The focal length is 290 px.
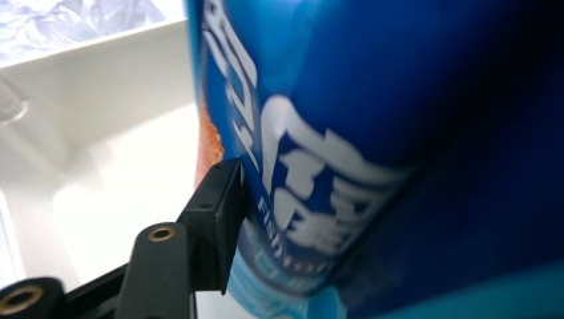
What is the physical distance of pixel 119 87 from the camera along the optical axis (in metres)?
0.217

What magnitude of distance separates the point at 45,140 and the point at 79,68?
0.055m

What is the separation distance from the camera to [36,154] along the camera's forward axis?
0.190 m

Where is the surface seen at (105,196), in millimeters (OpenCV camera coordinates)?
(-129, 27, 211)

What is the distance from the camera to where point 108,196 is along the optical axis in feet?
0.693

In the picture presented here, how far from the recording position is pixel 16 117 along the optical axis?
176 mm

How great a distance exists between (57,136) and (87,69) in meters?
0.055

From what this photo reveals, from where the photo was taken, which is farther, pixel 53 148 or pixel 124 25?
pixel 124 25

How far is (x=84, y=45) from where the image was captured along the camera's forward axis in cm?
18.6

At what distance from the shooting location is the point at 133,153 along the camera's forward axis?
0.234 meters

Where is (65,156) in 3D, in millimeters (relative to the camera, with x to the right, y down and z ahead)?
(-163, -2, 217)

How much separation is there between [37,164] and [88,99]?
5.5cm

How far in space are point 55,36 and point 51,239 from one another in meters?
0.160

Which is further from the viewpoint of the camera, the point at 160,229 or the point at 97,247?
the point at 97,247

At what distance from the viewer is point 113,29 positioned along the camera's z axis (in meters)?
0.245

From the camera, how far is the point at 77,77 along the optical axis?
0.195m

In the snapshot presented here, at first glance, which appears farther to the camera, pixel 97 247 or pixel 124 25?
pixel 124 25

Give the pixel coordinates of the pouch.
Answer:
(371,145)
